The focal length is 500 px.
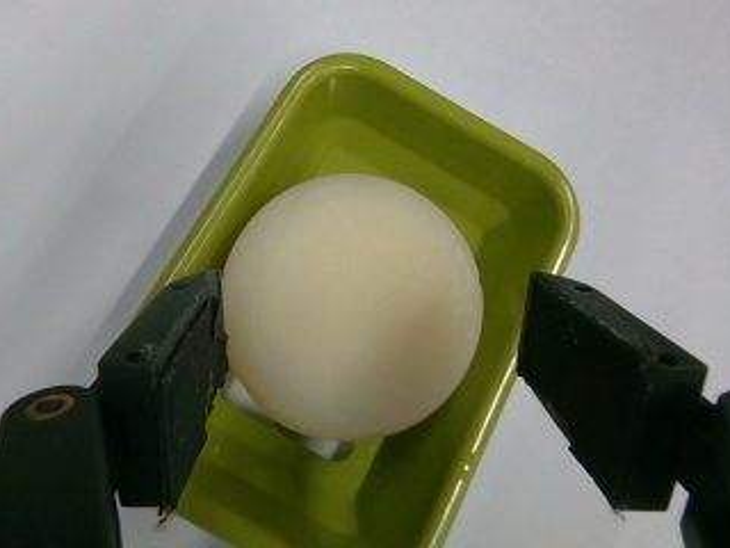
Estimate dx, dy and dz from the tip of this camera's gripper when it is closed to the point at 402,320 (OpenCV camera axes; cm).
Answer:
(0.7, 0.3, 0.2)

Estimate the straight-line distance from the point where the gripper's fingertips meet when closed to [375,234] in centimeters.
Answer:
1.7

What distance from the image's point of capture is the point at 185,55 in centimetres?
16.6

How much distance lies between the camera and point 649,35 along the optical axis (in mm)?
209

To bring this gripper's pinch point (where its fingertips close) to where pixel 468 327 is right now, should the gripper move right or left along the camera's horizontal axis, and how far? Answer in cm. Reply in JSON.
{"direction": "right", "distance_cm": 2.3}

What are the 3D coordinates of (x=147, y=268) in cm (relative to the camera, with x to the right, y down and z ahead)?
(-6.9, -0.2, 15.1)

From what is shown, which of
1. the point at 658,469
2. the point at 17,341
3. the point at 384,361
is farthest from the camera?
the point at 17,341

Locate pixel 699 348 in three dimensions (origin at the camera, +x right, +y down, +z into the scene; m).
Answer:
(0.120, 0.027, 0.186)

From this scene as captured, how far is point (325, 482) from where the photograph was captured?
0.143 metres

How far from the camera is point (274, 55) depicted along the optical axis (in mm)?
173

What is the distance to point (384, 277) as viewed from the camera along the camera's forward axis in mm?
116

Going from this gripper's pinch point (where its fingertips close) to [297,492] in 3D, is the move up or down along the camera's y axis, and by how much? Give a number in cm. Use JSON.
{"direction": "down", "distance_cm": 5.4}

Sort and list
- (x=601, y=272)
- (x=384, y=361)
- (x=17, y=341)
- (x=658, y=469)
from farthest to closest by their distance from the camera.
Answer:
(x=601, y=272) > (x=17, y=341) > (x=384, y=361) > (x=658, y=469)

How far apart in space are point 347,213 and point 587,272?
107mm

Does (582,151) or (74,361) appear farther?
(582,151)

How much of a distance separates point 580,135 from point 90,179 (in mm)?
176

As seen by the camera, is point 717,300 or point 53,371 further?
point 717,300

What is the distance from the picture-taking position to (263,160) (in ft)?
0.424

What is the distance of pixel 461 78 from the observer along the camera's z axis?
0.187 metres

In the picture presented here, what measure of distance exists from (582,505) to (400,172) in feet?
0.407

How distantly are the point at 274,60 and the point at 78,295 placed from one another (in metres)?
0.103

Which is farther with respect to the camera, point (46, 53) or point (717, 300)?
point (717, 300)

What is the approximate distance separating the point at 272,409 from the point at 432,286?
0.047 meters

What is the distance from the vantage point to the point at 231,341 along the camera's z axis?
4.45 inches

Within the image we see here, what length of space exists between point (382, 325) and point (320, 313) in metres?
0.014

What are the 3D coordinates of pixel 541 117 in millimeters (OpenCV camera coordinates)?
(66, -59, 191)

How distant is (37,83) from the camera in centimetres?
15.4
